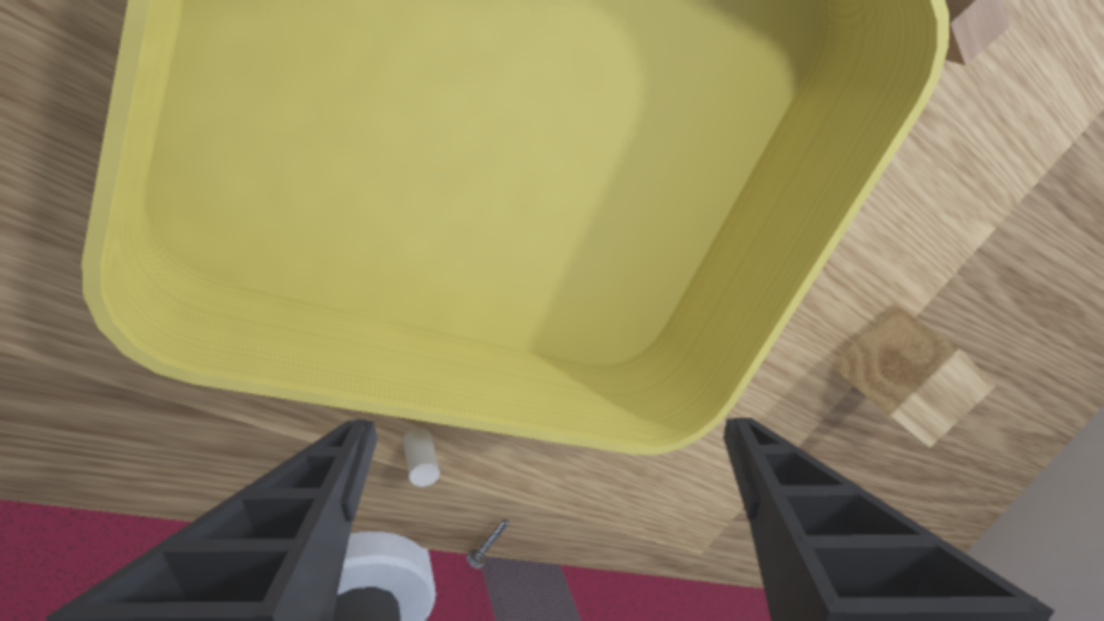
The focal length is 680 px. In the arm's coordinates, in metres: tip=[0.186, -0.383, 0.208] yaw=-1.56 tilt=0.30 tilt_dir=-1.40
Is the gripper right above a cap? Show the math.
Cap: pixel (421, 457)
Where the gripper would land: (423, 150)
Gap right in the image ≈ -0.020 m
Gap up in the image ≈ -0.155 m
Image right, in the arm's axes = (cos(yaw), sin(yaw)) = (cos(-1.56), sin(-1.56)) = (0.011, -1.000)
Image up, in the arm's axes = (-sin(yaw), cos(yaw)) = (1.000, 0.011)
Move = gap right × image right + gap up × image up = -0.020 × (0.011, -1.000) + (-0.155) × (1.000, 0.011) = (-0.155, 0.018) m
New position = tip + move = (0.186, -0.383) + (-0.155, 0.018) = (0.031, -0.365) m
Length of the move = √((-0.155)² + 0.018²) = 0.156 m
Lined up (within 0.02 m)? 0.156 ≥ 0.02, so no
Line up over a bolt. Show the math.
Bolt: pixel (485, 545)
Where the gripper would land: (423, 150)
Gap right in the image ≈ 0.012 m
Gap up in the image ≈ -0.254 m
Image right, in the arm's axes = (cos(yaw), sin(yaw)) = (cos(-1.56), sin(-1.56)) = (0.011, -1.000)
Image up, in the arm's axes = (-sin(yaw), cos(yaw)) = (1.000, 0.011)
Move = gap right × image right + gap up × image up = 0.012 × (0.011, -1.000) + (-0.254) × (1.000, 0.011) = (-0.254, -0.015) m
New position = tip + move = (0.186, -0.383) + (-0.254, -0.015) = (-0.068, -0.398) m
Length of the move = √((-0.254)² + (-0.015)²) = 0.254 m
Lined up to begin with (within 0.02 m)? 0.254 ≥ 0.02, so no
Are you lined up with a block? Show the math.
Block: pixel (973, 28)
Where the gripper would land: (423, 150)
Gap right in the image ≈ 0.258 m
Gap up in the image ≈ 0.039 m
Image right, in the arm's axes = (cos(yaw), sin(yaw)) = (cos(-1.56), sin(-1.56)) = (0.011, -1.000)
Image up, in the arm's axes = (-sin(yaw), cos(yaw)) = (1.000, 0.011)
Move = gap right × image right + gap up × image up = 0.258 × (0.011, -1.000) + 0.039 × (1.000, 0.011) = (0.042, -0.258) m
New position = tip + move = (0.186, -0.383) + (0.042, -0.258) = (0.228, -0.641) m
Length of the move = √(0.042² + (-0.258)²) = 0.261 m
Lined up (within 0.02 m)? 0.261 ≥ 0.02, so no
